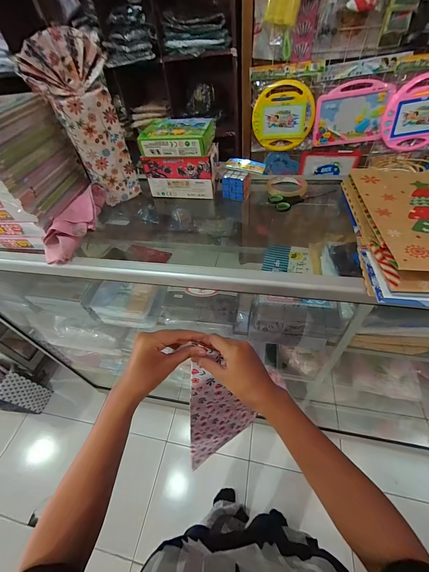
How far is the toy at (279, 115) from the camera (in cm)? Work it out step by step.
Endpoints: (285, 79), (284, 151)
Actual size ≈ 34.7 cm
Size in pixels = √((285 - 284)² + (151 - 79)²) = 72 px
Focal length ≈ 240 px
Depth = focal length × actual size / size in pixels = 240 × 34.7 / 72 = 115.7 cm
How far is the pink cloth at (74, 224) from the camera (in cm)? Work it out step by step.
Endpoints: (103, 190), (46, 262)
Actual size ≈ 19.9 cm
Size in pixels = √((103 - 46)² + (262 - 190)²) = 92 px
Depth = focal length × actual size / size in pixels = 240 × 19.9 / 92 = 51.9 cm
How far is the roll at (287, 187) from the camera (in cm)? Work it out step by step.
Endpoints: (266, 187), (307, 187)
Actual size ≈ 10.1 cm
Size in pixels = 307 - 266 = 41 px
Depth = focal length × actual size / size in pixels = 240 × 10.1 / 41 = 59.1 cm
